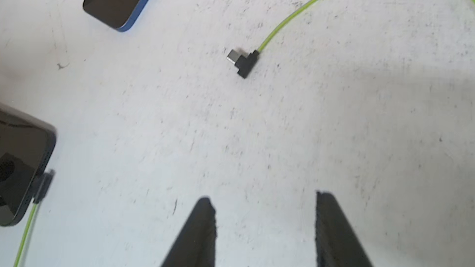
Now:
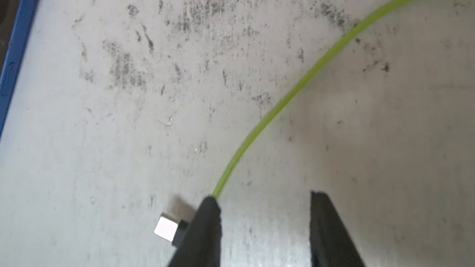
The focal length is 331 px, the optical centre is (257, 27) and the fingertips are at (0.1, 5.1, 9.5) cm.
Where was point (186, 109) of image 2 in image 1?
[254, 7]
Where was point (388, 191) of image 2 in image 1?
[354, 48]
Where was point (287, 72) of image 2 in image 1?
out of view
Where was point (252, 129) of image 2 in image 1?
[287, 16]
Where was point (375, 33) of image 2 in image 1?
out of view
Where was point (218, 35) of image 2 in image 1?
out of view
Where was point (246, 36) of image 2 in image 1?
out of view
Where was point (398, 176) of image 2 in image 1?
[360, 41]
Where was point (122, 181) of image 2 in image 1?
[209, 40]
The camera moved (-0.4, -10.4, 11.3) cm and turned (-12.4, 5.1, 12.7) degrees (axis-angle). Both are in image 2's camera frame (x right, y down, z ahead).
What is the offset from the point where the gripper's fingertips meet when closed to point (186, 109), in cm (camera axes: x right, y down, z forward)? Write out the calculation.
In image 1: (254, 7)
Lens distortion: small
With the camera's turn undone = (254, 7) rotated by (12.4, -5.1, -12.7) degrees = (211, -62)
Shift in y = -62 - 109 = -171 px
Pixels from centre = -62 - 27 = -89 px
Depth = (focal length * move down - pixels from centre * move ahead) / shift = (331 * (-10.4) - (-89) * 11.3) / (-171) = (-3442.4 - (-1005.7)) / (-171) = -2436.7 / (-171) = 14.2 cm
Right of the camera ≈ -3.1 cm
Down from the camera ≈ 3.3 cm
Offset = (right, down, depth) - fingertips = (-3.1, 3.3, 14.2) - (0.1, 5.1, 9.5) = (-3.2, -1.8, 4.7) cm
Between the fingers? no
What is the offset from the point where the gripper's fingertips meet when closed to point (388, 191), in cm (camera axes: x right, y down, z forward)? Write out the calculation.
In image 1: (354, 48)
Lens distortion: small
With the camera's turn undone = (354, 48) rotated by (12.4, -5.1, -12.7) degrees = (318, -42)
Shift in y = -42 - 191 = -233 px
Pixels from centre = -42 - 27 = -69 px
Depth = (focal length * move down - pixels from centre * move ahead) / shift = (331 * (-10.4) - (-69) * 11.3) / (-233) = (-3442.4 - (-779.7)) / (-233) = -2662.7 / (-233) = 11.4 cm
Right of the camera ≈ 4.5 cm
Down from the camera ≈ 5.3 cm
Offset = (right, down, depth) - fingertips = (4.5, 5.3, 11.4) - (0.1, 5.1, 9.5) = (4.4, 0.2, 1.9) cm
Between the fingers? no
